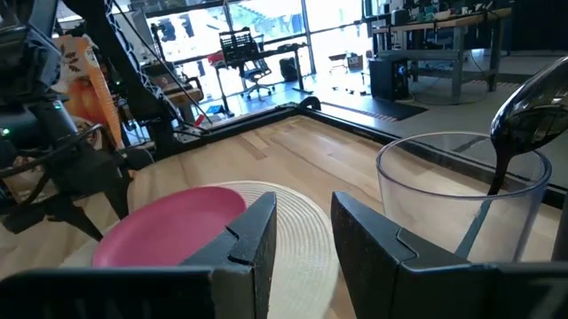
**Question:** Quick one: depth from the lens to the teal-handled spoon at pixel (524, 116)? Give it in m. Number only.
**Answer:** 0.17

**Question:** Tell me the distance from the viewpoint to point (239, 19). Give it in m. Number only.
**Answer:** 3.75

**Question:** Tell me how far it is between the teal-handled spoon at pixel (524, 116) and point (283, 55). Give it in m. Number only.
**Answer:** 4.05

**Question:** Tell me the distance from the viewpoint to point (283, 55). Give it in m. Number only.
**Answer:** 3.96

